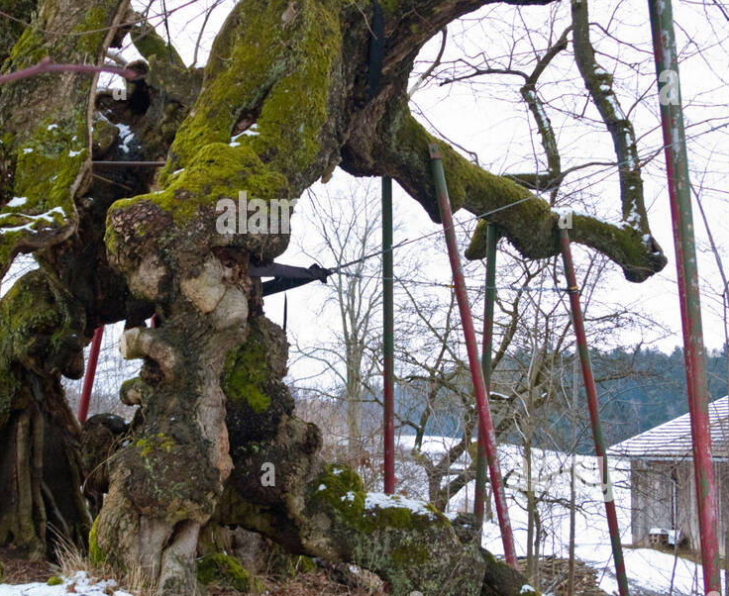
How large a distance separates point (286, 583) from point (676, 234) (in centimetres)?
476

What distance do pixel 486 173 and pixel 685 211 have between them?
4373 millimetres

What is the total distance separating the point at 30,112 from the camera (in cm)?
714

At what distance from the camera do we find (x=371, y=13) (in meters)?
7.66

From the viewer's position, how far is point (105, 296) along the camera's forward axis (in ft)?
27.7

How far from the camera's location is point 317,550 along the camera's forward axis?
6.89 meters

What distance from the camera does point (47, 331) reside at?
25.6 ft

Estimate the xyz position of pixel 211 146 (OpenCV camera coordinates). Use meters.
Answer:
(-1.09, -1.09, 6.52)

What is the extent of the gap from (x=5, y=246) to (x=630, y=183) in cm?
692

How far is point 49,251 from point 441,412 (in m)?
11.6

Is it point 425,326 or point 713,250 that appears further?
point 425,326

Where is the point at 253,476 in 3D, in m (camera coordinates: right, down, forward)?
(-0.83, 1.32, 6.86)

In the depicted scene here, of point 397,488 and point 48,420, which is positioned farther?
point 397,488

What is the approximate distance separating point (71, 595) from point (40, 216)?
2.65 m

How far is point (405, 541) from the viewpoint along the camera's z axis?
22.6 feet

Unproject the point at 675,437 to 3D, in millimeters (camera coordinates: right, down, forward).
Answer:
(7557, 3393, 23794)

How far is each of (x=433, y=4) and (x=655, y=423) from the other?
29.5m

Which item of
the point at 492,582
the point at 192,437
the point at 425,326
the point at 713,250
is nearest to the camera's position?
the point at 192,437

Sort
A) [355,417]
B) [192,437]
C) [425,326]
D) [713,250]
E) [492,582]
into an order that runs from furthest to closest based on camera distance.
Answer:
[355,417]
[425,326]
[713,250]
[492,582]
[192,437]

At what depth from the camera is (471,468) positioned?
57.5 ft

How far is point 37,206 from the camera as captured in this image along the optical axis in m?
6.66

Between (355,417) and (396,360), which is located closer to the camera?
(396,360)

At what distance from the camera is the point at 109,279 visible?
330 inches
